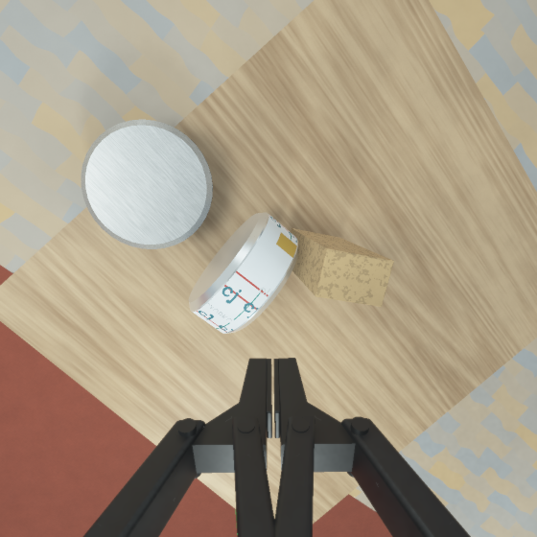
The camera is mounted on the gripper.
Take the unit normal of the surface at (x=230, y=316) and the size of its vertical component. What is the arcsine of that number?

59 degrees

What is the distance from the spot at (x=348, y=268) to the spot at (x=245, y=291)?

6.1cm

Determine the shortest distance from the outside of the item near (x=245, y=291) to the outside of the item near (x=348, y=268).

0.4cm

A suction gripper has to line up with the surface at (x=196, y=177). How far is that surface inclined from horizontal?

0 degrees

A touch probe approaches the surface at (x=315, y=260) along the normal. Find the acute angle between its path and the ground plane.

0 degrees

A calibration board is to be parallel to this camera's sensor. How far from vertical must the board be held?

74 degrees

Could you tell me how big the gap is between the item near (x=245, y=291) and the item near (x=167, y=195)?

2.4cm

